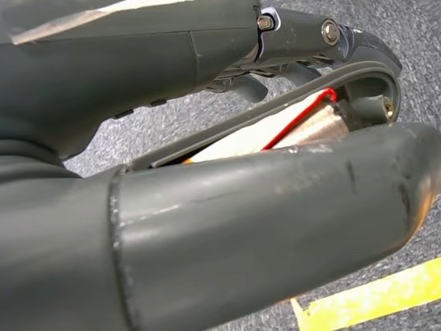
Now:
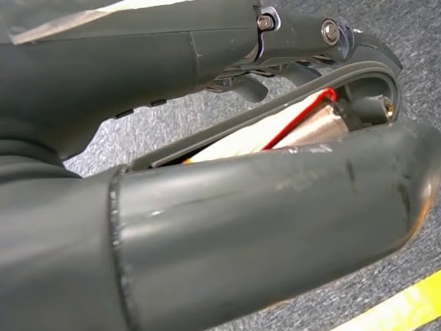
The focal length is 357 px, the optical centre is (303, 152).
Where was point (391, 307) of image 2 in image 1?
[410, 277]
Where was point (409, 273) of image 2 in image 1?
[433, 246]
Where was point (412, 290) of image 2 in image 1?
[434, 263]
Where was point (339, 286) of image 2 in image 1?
hidden
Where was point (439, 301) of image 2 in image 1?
out of view
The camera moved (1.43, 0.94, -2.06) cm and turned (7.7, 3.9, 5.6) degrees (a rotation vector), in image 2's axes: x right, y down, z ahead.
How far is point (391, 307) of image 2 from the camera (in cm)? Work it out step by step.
In image 1: (410, 277)
Lens distortion: small
Without the rotation = (410, 277) rotated by (-7.7, -3.9, -5.6) degrees = (404, 320)
Disparity in x = 404 - 391 = 13 px
Pixels from centre = 404 - 303 = 101 px
Depth = (focal length * move right - pixels from centre * move ahead) / disparity = (357 * 1.43 - 101 * (-2.06)) / 13 = (510.51 - (-208.06)) / 13 = 718.57 / 13 = 55.3 cm
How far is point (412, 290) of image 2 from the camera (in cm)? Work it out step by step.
In image 1: (434, 263)
Lens distortion: small
Without the rotation = (434, 263) rotated by (-7.7, -3.9, -5.6) degrees = (426, 302)
Disparity in x = 426 - 412 = 14 px
Pixels from centre = 426 - 303 = 123 px
Depth = (focal length * move right - pixels from centre * move ahead) / disparity = (357 * 1.43 - 123 * (-2.06)) / 14 = (510.51 - (-253.38)) / 14 = 763.89 / 14 = 54.6 cm
